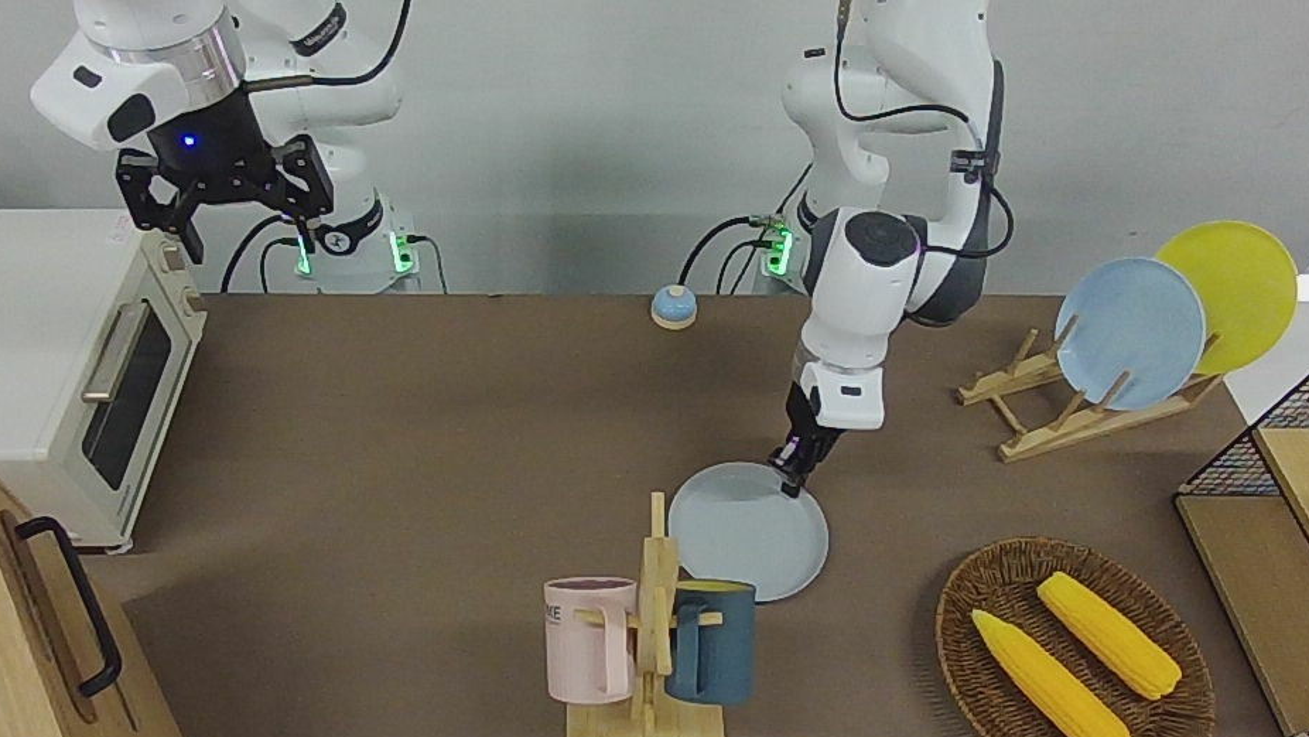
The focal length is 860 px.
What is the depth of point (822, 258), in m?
0.87
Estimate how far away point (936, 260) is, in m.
0.87
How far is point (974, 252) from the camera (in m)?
0.87
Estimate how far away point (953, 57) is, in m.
0.82
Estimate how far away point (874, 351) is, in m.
0.86
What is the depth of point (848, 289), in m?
0.82
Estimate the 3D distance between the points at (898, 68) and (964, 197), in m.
0.14
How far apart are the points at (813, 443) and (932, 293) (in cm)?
20.3
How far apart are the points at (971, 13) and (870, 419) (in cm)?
38.9
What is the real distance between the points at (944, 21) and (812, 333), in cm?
30.8
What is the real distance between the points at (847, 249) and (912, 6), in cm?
23.4
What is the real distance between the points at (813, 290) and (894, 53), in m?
0.23
